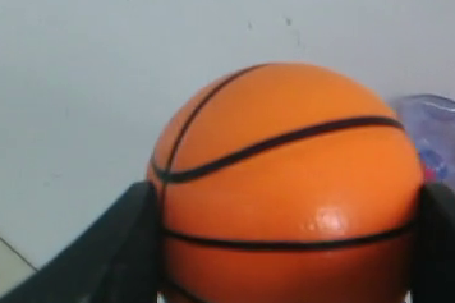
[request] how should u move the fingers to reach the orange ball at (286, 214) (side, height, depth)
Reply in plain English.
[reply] To get to the orange ball at (286, 214): 0.0 inches to the left, 0.6 inches up and 0.7 inches back.
